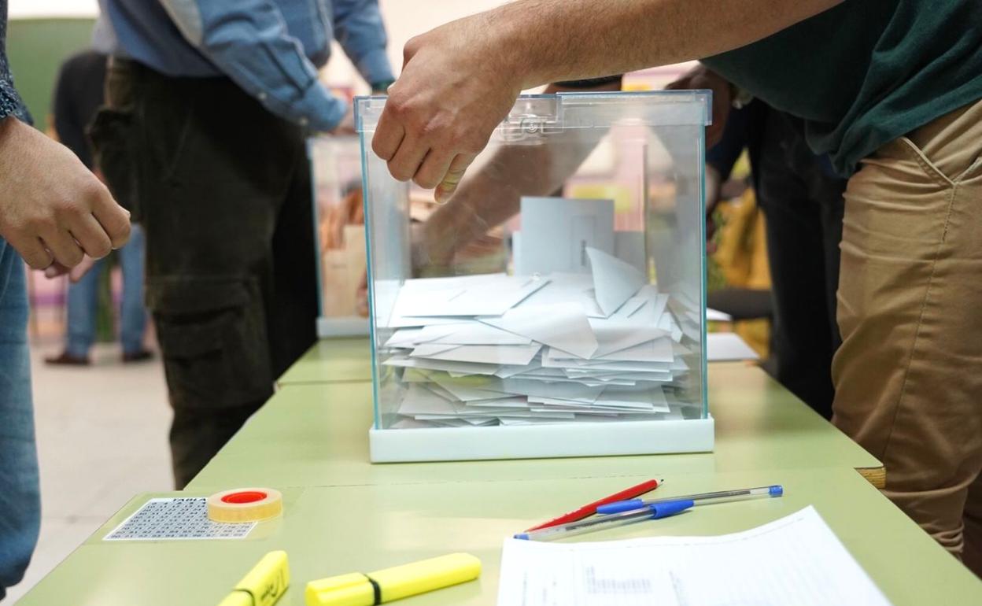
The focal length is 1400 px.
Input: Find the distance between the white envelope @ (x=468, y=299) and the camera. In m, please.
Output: The white envelope @ (x=468, y=299) is at a depth of 1.36 m.
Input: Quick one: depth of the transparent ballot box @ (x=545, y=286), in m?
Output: The range from the camera to the transparent ballot box @ (x=545, y=286) is 1.40 m.
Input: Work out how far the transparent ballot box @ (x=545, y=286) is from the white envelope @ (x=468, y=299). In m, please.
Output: distance from the transparent ballot box @ (x=545, y=286) to the white envelope @ (x=468, y=299) is roughly 0.09 m
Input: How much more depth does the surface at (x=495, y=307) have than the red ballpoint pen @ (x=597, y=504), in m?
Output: Measured from the camera, the surface at (x=495, y=307) sits behind the red ballpoint pen @ (x=597, y=504) by 0.21 m.
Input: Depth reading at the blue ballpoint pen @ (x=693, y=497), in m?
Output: The picture puts the blue ballpoint pen @ (x=693, y=497) at a depth of 1.14 m.
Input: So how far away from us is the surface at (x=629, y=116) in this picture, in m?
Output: The surface at (x=629, y=116) is at a depth of 1.31 m.
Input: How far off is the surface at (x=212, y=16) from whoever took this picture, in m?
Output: From the lens, the surface at (x=212, y=16) is about 1.77 m away.
